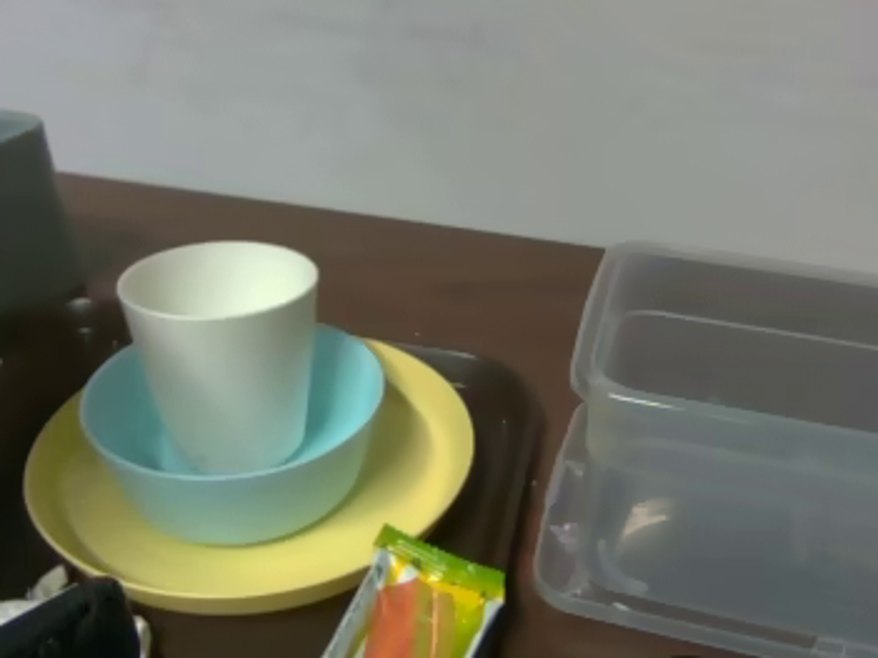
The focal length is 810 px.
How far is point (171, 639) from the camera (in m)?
0.281
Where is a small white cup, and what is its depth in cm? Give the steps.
Position in the image: (221, 419)
Edges: (143, 357), (308, 357)
Size in the image = 308 - 143 = 165 px
Actual size ~ 6.1 cm
Distance from the camera = focal length * actual size / size in the image = 810 * 6.1 / 165 = 29.9 cm
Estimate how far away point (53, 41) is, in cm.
60.7
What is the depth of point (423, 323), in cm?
49.1
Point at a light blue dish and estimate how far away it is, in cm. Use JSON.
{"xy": [251, 506], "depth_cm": 29.7}
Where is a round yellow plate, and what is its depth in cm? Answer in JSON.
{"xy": [183, 576], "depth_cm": 30.2}
